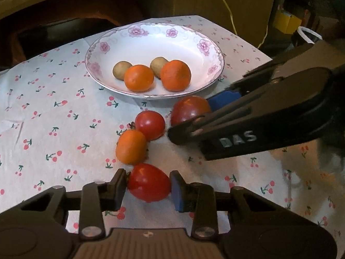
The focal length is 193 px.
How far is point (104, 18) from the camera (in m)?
0.344
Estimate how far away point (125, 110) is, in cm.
21.8
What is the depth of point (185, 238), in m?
0.055
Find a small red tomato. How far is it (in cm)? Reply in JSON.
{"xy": [148, 186], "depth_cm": 13.9}
